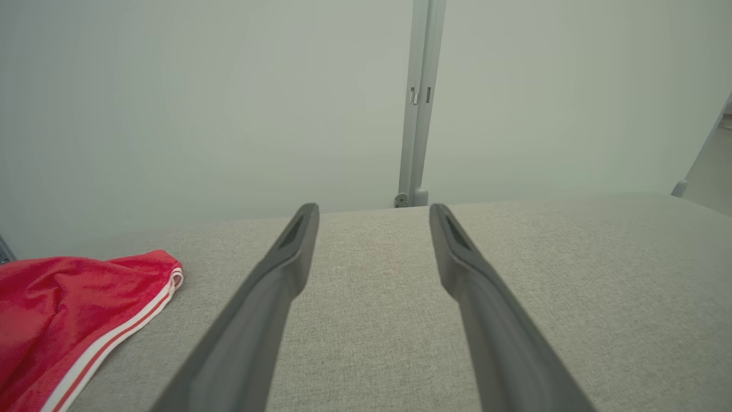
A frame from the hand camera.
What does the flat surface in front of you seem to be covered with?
Grey woven fabric
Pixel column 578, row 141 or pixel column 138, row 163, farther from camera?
pixel column 578, row 141
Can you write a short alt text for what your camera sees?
A gripper's two fingers reach over a grey surface with a red, white-striped piece of clothing at the left and pale panels behind.
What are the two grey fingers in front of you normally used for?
Gripping and picking up objects
